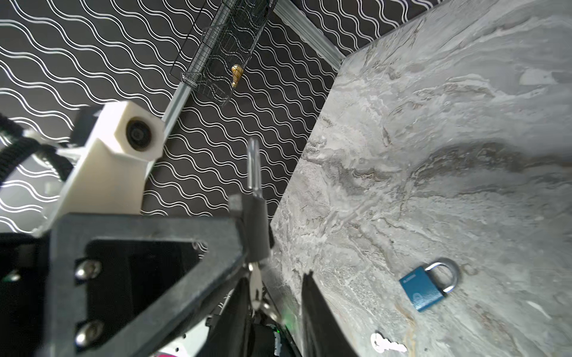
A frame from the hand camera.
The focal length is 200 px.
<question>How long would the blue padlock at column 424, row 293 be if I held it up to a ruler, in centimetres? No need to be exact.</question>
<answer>6 cm end to end.</answer>
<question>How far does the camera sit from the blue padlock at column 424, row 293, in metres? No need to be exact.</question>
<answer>That's 0.24 m.</answer>
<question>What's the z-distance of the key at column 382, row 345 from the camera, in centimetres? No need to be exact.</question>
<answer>Approximately 26 cm.</answer>
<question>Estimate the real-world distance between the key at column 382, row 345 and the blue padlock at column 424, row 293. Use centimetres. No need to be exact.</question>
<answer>About 9 cm apart.</answer>
